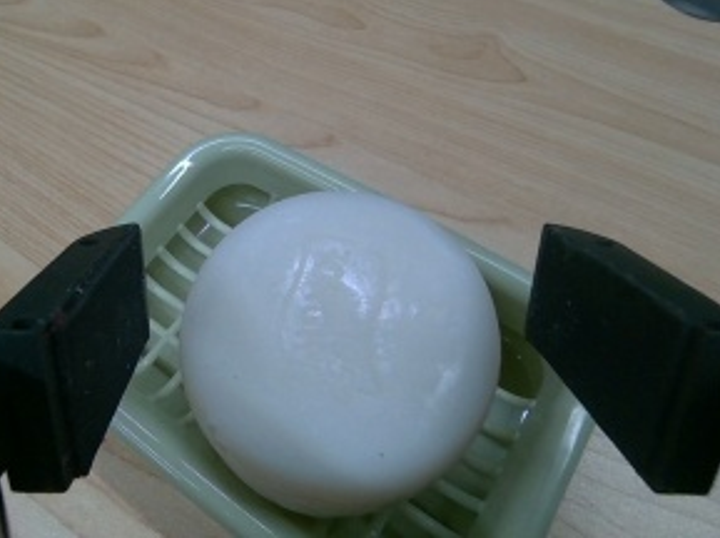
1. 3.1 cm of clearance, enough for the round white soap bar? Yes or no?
No.
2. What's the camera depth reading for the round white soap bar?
The depth of the round white soap bar is 10.4 cm.
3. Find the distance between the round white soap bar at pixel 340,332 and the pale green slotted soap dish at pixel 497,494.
The actual distance between the round white soap bar at pixel 340,332 and the pale green slotted soap dish at pixel 497,494 is close to 4.9 cm.
